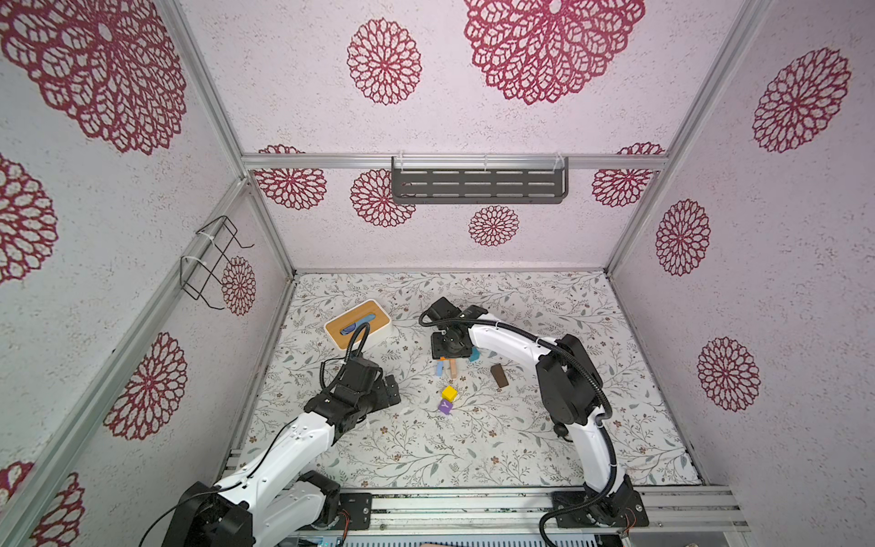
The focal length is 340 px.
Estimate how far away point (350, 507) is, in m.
0.76
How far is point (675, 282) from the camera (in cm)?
96.6
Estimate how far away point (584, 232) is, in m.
1.17
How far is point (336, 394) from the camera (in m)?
0.66
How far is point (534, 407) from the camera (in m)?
0.92
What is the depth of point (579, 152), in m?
0.95
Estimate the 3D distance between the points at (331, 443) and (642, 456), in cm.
74.5
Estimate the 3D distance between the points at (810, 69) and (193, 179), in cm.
125.8
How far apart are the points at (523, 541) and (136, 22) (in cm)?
127.9
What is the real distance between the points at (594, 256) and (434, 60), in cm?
85.0
